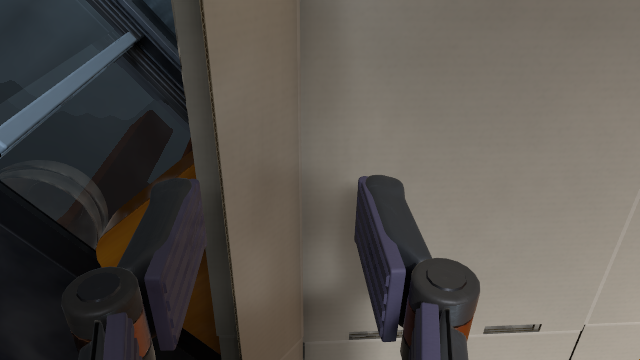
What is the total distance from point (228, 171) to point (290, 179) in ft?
0.123

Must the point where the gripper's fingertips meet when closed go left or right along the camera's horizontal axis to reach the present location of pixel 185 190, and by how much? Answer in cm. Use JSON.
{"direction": "left", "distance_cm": 2.7}

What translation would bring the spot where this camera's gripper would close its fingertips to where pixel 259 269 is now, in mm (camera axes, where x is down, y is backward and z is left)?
(21, -58, 14)

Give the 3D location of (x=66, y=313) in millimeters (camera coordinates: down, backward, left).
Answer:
(27, -92, 50)

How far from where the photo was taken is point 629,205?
0.216 metres

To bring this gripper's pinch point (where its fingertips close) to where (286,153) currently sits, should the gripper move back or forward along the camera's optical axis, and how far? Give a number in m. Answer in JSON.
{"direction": "forward", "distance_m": 0.048}

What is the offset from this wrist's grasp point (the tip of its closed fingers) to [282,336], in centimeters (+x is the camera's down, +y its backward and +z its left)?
(6.1, -9.2, 0.7)

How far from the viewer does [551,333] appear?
25.6 cm

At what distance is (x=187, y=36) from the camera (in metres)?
0.167

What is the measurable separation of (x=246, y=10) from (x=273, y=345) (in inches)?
6.06

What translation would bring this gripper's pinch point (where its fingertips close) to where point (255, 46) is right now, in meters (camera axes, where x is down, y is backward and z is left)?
(-0.060, -0.016, 0.010)

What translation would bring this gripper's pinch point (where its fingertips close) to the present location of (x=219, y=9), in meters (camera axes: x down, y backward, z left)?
(-0.066, 0.000, 0.018)

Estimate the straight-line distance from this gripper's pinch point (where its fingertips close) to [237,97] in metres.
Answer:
0.049

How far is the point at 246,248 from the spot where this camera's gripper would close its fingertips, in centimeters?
5.0

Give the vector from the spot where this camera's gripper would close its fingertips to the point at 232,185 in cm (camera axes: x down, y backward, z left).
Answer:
(-1.4, -2.8, 1.9)

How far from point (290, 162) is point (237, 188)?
1.17 inches

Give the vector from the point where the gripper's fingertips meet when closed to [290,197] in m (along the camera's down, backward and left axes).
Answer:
(-0.009, -0.060, 0.001)

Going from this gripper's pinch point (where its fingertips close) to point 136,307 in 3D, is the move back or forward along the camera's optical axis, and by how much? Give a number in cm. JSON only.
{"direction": "back", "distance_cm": 3.7}

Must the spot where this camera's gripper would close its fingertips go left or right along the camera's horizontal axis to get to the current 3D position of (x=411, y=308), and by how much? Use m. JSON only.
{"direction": "right", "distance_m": 0.032}

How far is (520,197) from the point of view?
0.210 meters
